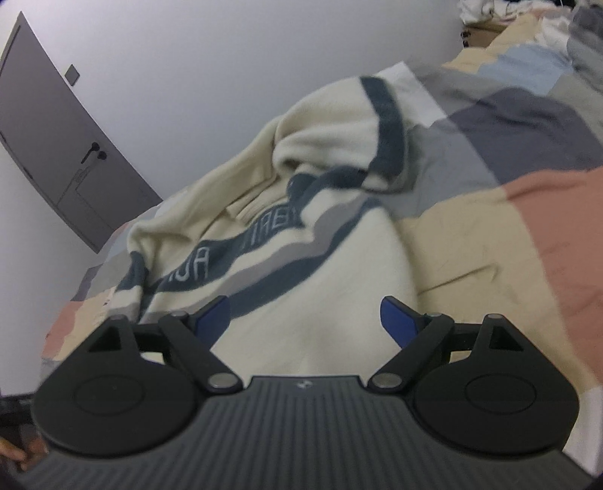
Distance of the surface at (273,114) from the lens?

around 1090 mm

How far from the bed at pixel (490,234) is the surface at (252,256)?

around 277 mm

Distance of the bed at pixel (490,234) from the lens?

around 234 mm

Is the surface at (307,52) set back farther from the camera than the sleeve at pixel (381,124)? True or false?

true

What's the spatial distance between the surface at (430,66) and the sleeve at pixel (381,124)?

around 194 mm

